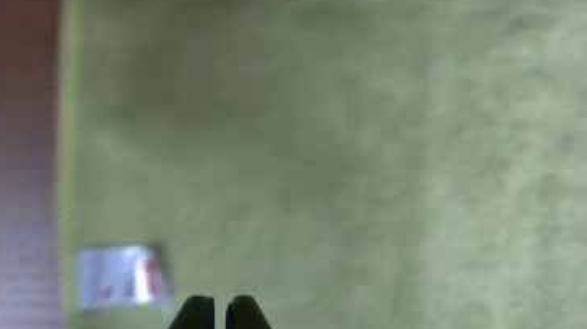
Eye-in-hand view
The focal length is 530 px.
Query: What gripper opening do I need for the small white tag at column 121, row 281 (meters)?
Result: About 0.032 meters, judging by the image.
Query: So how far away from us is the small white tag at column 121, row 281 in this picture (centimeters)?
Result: About 19.8 centimeters.
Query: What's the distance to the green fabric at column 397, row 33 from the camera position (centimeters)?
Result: Looks like 20.5 centimeters.
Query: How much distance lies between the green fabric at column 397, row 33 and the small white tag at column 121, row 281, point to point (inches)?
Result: roughly 5.6 inches
